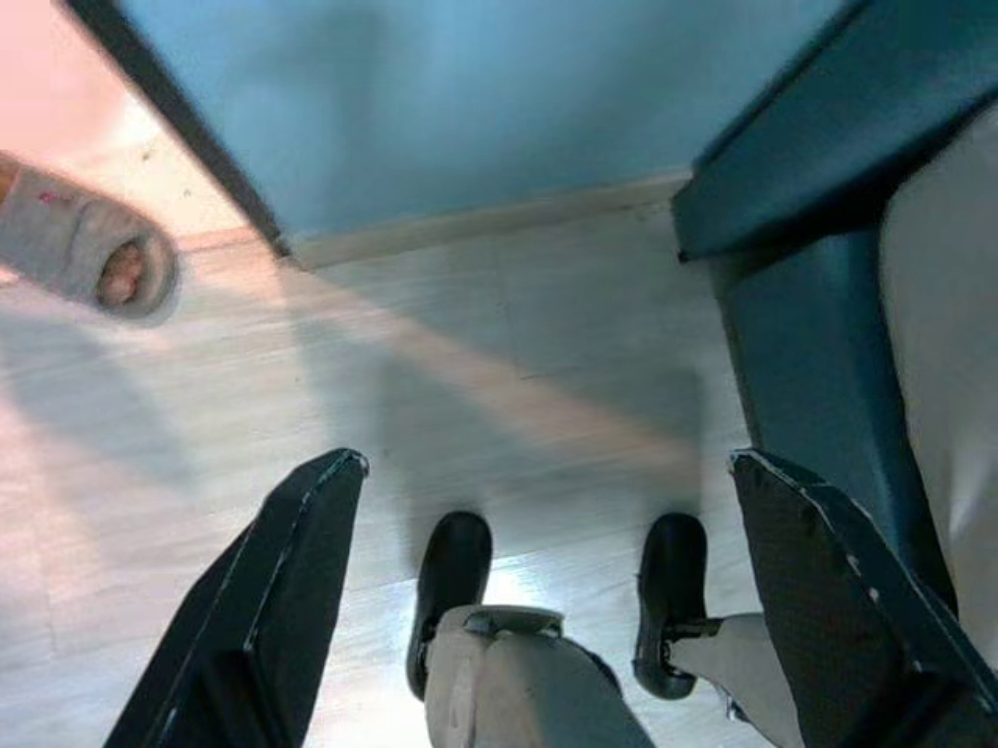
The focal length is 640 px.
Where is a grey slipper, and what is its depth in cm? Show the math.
Position in the image: (86, 248)
Edges: (57, 295), (100, 190)
Size in pixels = sqrt((100 - 57)^2 + (295 - 190)^2) = 113 px
Physical size ≈ 11.4 cm
Distance from the camera = focal length * physical size / size in pixels = 640 * 11.4 / 113 = 64.6 cm
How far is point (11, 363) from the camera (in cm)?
62.5
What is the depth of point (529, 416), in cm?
68.0
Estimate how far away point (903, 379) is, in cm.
48.0
